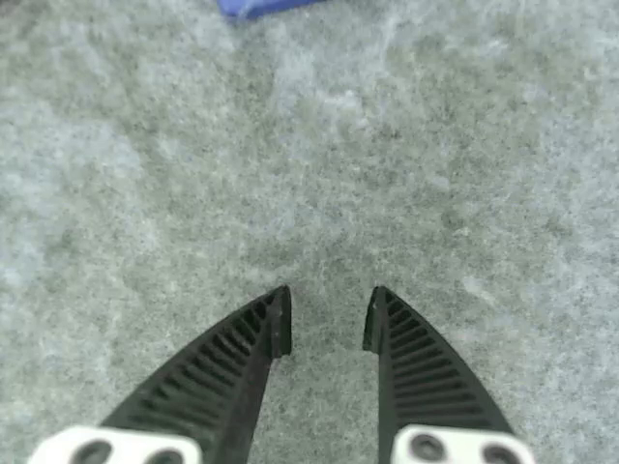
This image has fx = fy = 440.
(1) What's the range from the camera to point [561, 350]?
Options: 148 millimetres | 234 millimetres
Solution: 148 millimetres
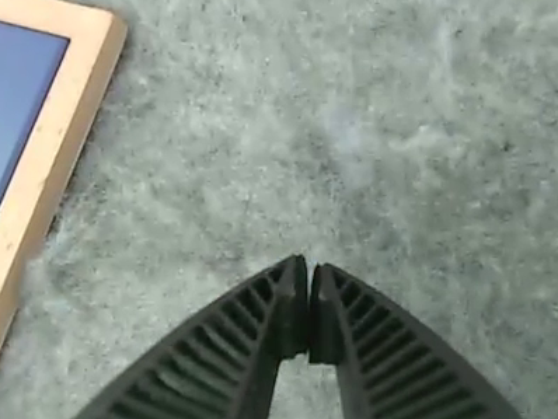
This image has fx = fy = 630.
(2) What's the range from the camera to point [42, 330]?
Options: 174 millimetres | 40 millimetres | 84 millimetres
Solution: 174 millimetres
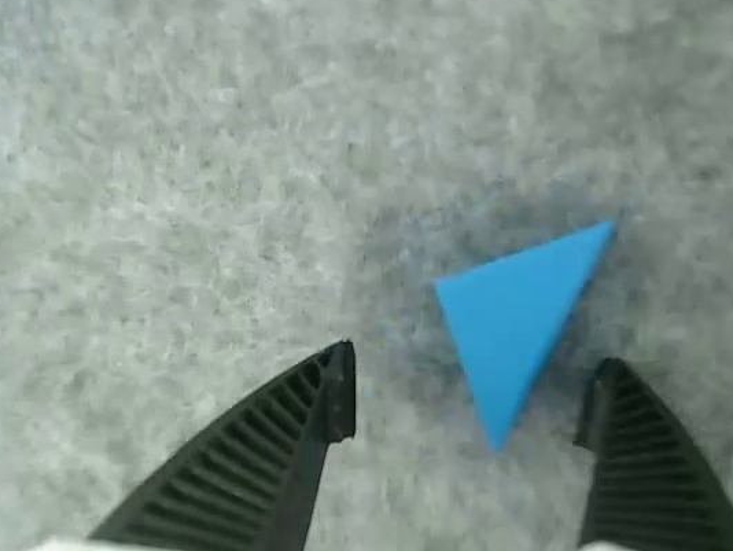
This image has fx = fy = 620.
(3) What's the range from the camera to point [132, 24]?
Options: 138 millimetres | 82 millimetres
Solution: 138 millimetres
